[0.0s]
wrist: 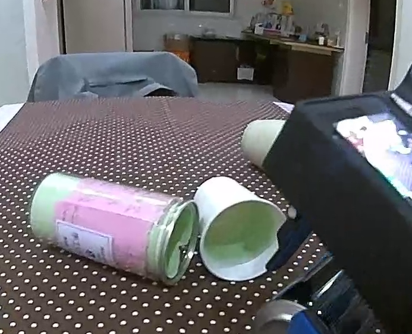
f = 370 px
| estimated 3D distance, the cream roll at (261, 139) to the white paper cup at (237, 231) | 209 millimeters |
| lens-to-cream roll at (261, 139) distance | 481 millimeters |
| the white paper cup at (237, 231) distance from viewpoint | 298 millimeters |
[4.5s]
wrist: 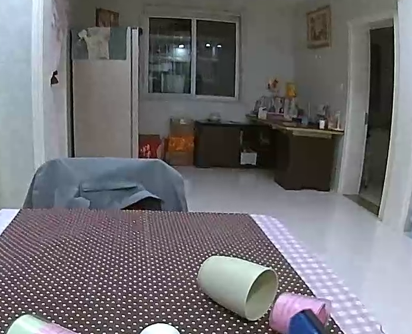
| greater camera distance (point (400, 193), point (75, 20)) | Point (75, 20) |
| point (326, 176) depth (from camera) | 4327 millimeters |
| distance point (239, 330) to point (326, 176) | 4118 millimeters |
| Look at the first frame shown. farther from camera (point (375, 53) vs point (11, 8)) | Point (375, 53) |
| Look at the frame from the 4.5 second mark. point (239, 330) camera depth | 472 millimeters |
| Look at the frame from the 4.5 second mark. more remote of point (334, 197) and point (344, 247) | Point (334, 197) |
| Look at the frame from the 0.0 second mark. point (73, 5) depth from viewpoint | 3486 millimeters |
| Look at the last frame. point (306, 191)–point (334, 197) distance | 356 millimeters |
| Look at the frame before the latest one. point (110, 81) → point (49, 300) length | 910 millimeters |
